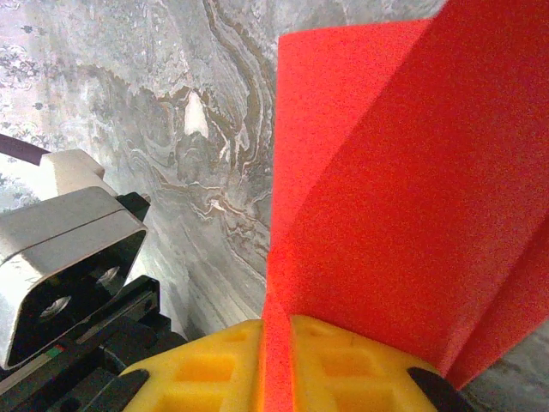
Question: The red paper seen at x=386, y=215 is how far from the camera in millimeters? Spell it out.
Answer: Sixty-eight millimetres.

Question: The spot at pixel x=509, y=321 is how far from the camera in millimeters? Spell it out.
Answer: Fifty-five millimetres.

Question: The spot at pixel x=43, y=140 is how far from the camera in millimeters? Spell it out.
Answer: Five hundred sixty-nine millimetres.

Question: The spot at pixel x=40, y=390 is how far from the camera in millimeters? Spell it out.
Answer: One hundred ten millimetres.

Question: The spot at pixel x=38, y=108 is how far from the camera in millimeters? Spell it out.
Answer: Five hundred fifty-seven millimetres.

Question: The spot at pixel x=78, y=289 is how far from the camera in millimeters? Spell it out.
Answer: Ninety-seven millimetres.

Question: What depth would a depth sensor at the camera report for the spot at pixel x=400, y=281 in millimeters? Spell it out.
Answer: Sixty-eight millimetres.

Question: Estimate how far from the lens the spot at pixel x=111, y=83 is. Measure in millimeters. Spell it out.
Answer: Two hundred twenty-seven millimetres.

